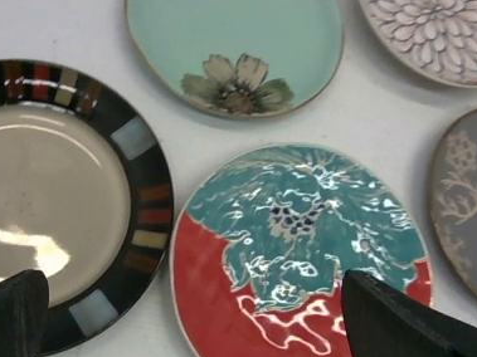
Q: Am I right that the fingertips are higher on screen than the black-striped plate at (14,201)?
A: No.
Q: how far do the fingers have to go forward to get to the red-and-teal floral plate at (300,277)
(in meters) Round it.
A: 0.13 meters forward.
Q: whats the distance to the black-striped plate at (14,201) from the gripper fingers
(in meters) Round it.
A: approx 0.26 meters
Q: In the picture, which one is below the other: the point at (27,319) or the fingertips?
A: The point at (27,319) appears below the fingertips in the picture.
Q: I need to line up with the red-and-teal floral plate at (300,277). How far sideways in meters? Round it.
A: About 0.08 meters to the right, I think.
